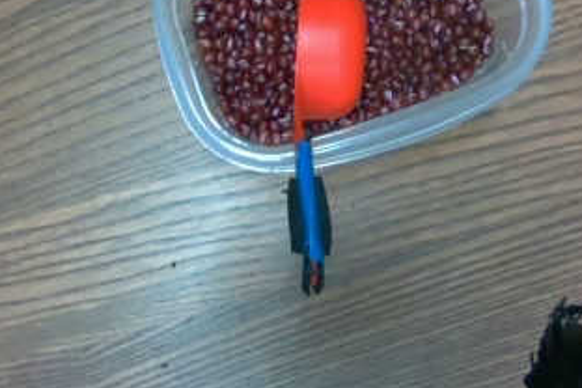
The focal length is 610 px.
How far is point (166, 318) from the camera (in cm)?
31.3
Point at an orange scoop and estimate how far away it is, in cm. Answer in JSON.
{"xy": [331, 32], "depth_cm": 25.0}
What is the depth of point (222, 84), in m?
0.290
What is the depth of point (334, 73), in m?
0.251
